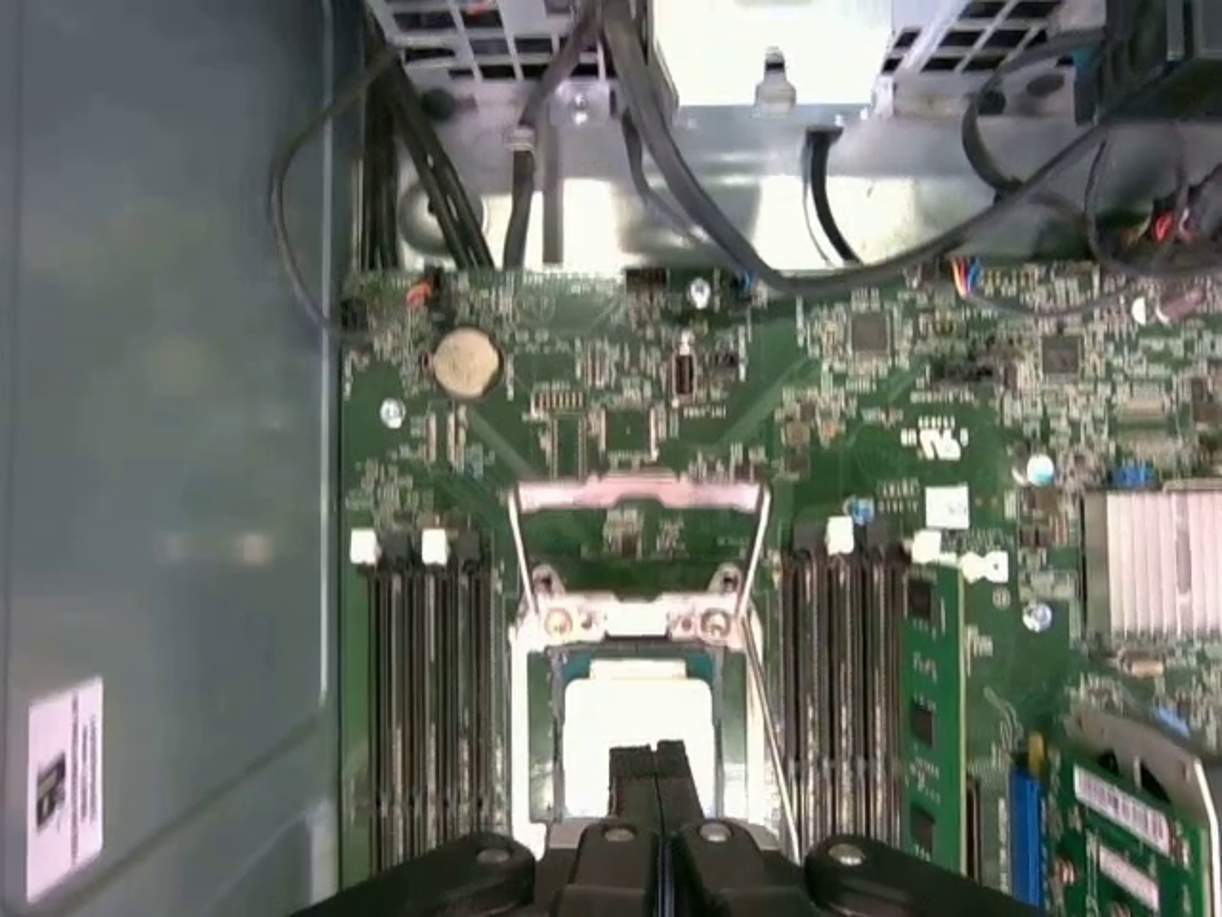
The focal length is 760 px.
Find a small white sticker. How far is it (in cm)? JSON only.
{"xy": [65, 721], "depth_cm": 12.1}
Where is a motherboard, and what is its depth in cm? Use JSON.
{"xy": [875, 545], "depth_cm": 21.2}
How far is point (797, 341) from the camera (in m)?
0.231
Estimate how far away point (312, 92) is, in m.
0.219
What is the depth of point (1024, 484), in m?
0.228
